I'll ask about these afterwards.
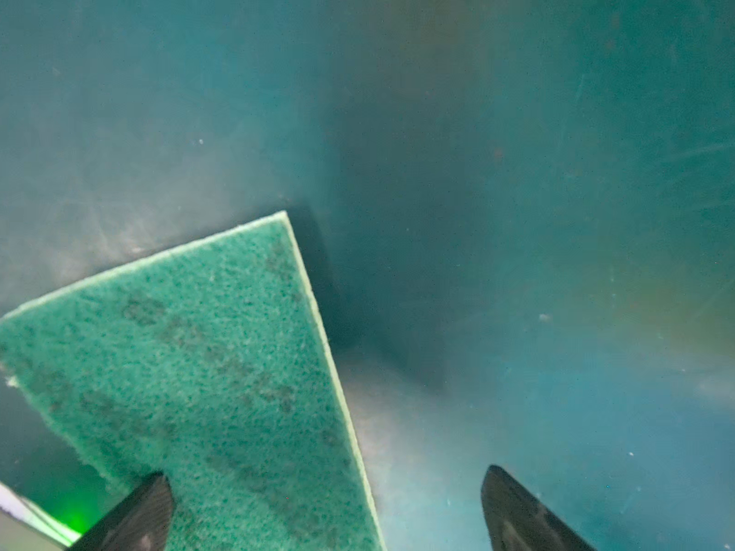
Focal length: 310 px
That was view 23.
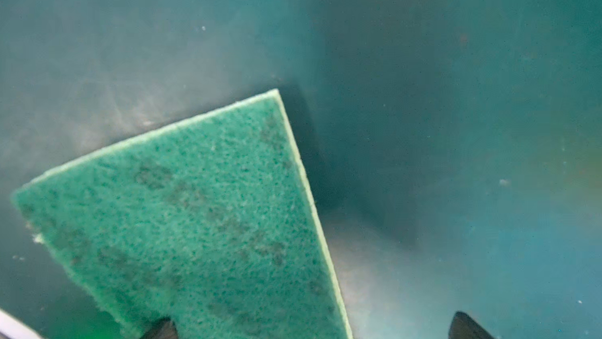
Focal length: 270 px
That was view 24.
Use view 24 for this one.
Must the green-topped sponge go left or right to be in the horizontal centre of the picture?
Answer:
Right
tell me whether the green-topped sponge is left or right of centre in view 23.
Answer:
Left
